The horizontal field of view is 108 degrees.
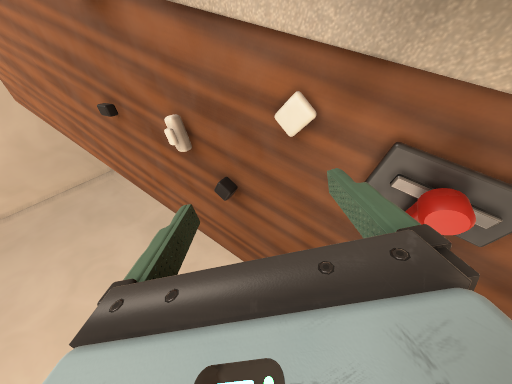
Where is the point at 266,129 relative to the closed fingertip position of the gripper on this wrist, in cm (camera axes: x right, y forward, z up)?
(0.9, 4.9, 7.3)

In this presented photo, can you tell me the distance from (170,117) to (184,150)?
0.047 meters

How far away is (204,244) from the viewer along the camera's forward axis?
208.4cm

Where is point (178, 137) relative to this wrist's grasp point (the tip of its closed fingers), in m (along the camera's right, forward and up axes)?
(-0.113, 0.111, 0.082)

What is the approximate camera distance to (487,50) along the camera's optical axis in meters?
0.098

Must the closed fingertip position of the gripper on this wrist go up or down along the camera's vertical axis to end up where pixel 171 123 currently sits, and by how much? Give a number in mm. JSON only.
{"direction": "up", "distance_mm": 99}

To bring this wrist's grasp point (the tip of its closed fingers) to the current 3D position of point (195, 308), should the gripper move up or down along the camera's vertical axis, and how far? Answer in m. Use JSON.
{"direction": "down", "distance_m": 0.029}

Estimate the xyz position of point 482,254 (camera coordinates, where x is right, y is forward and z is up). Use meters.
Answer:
(0.192, 0.158, -0.053)

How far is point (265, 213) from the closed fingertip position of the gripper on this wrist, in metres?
0.132

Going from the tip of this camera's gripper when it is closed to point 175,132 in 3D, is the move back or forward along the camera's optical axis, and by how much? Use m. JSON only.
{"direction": "forward", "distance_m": 0.108}

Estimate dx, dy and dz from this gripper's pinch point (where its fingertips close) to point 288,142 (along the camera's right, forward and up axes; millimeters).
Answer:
(32, 44, 57)

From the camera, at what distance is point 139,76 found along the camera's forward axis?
0.263m

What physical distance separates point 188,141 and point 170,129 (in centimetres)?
2.9

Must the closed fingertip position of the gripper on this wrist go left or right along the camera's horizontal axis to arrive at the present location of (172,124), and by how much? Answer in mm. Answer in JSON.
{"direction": "left", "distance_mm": 117}

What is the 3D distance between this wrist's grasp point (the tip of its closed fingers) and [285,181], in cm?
8.4

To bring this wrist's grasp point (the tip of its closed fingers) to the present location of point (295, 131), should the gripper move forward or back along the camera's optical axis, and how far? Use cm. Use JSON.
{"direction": "forward", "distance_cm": 2.5}

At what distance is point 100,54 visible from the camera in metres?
0.282

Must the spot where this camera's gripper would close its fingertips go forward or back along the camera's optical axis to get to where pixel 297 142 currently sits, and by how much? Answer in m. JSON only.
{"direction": "forward", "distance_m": 0.038}

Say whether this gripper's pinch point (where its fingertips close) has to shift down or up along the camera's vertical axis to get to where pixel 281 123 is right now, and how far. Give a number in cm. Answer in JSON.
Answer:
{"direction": "up", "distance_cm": 7.2}

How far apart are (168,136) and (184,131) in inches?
0.90
